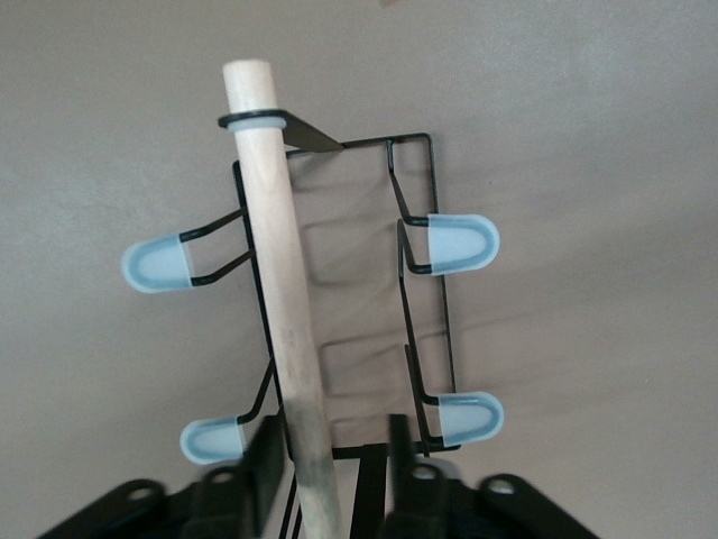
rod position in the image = (275, 247)
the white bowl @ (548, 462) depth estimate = No white bowl visible
